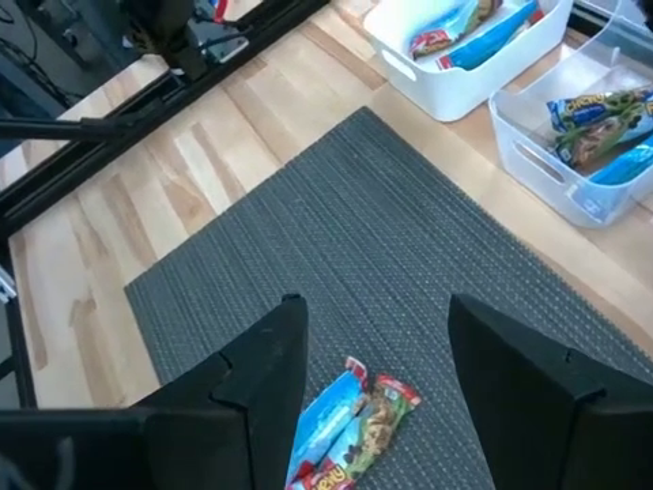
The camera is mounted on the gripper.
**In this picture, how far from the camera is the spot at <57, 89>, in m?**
Approx. 1.589 m

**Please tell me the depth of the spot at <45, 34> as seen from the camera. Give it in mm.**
Approx. 2356 mm

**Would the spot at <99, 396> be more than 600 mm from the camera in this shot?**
No

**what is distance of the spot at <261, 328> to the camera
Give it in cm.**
Approx. 8.4 cm

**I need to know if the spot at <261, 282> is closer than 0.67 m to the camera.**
Yes

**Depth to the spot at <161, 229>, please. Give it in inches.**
Approx. 21.6 in

